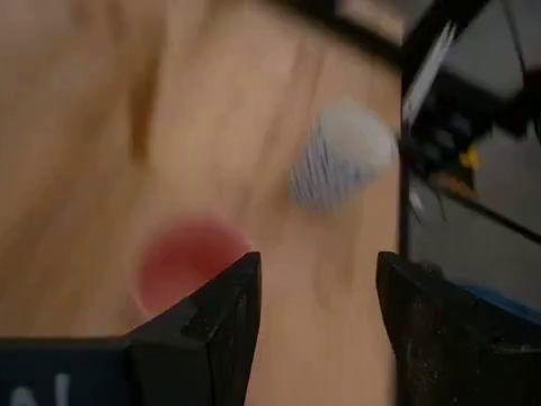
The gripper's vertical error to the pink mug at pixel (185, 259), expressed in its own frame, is 7 centimetres down.
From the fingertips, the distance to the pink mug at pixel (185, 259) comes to 19 centimetres.
